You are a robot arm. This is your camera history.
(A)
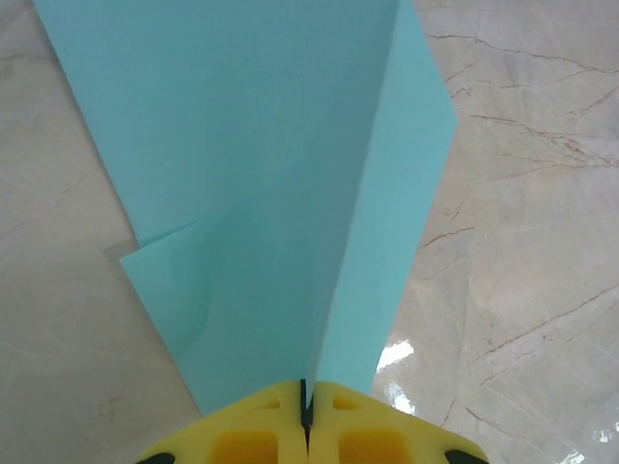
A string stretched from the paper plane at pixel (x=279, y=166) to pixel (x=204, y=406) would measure 6.0 centimetres.
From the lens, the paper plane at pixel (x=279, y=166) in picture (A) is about 10.9 centimetres away.
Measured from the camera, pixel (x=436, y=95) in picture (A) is 12.6 centimetres away.
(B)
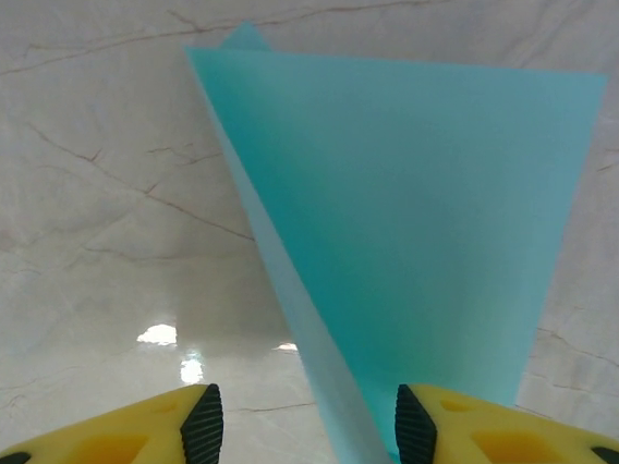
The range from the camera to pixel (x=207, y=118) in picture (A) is 10.2 centimetres.
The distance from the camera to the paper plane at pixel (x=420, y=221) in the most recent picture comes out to 11.0 centimetres.
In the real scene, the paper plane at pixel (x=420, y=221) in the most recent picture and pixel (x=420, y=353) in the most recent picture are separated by 3.8 centimetres, point to point.
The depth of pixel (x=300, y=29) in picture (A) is 11.4 centimetres.
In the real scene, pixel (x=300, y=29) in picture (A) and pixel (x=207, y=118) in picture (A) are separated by 3.7 centimetres, point to point.
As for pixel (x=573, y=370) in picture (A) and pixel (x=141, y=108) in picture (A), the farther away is pixel (x=573, y=370) in picture (A).
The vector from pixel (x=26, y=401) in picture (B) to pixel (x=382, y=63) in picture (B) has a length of 13.0 centimetres.
